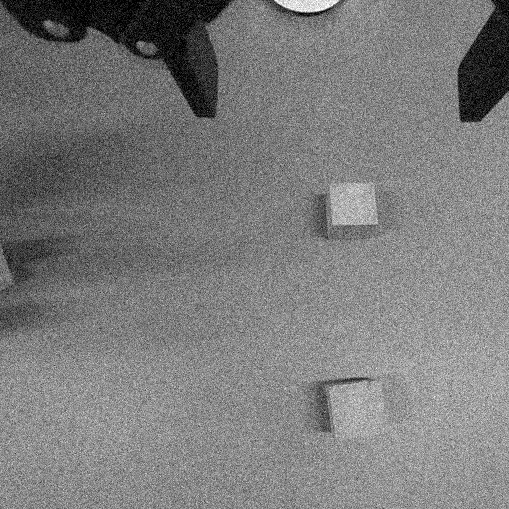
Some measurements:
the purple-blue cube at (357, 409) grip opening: 7 cm
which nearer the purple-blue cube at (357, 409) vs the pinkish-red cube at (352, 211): the purple-blue cube
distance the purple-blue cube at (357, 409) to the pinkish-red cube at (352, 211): 24 cm
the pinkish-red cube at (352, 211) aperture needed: 7 cm
